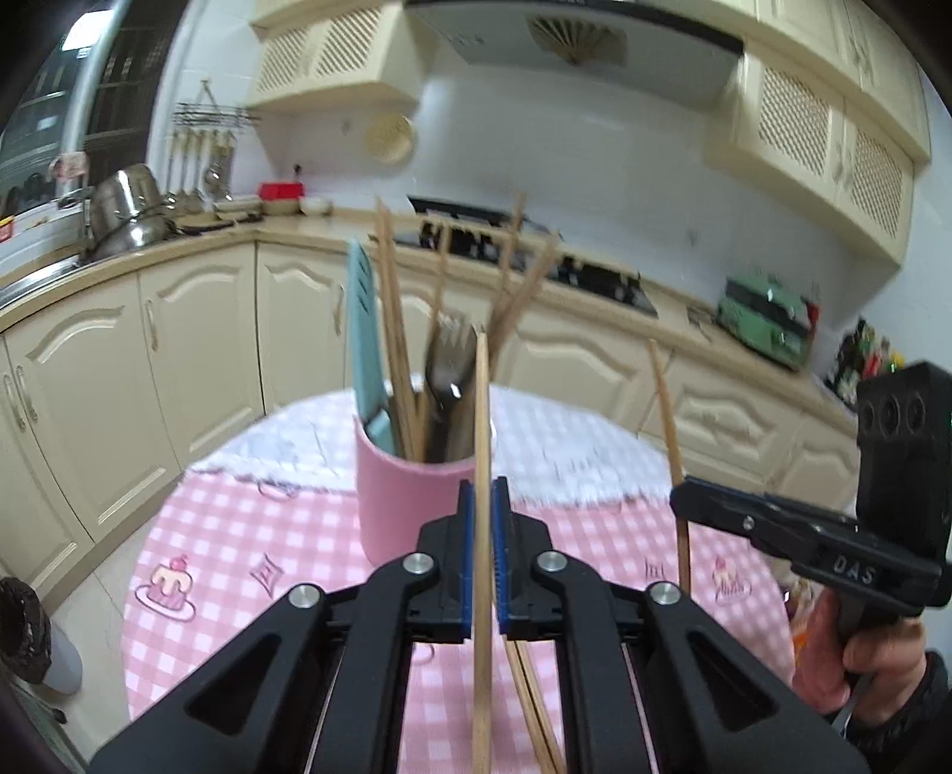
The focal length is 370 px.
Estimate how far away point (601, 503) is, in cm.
32.8
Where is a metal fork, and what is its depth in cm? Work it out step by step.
Pixel: (451, 358)
Endpoints: (426, 386), (464, 392)
Apparent span = √((464 − 426)² + (392 − 386)²) = 38 px
Actual span ≈ 2.4 cm
Distance from the camera = focal length × actual span ÷ apparent span = 370 × 2.4 ÷ 38 = 23.4 cm
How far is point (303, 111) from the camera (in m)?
1.160
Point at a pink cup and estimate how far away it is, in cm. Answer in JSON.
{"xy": [401, 495], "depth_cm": 17.8}
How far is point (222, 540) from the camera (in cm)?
20.6
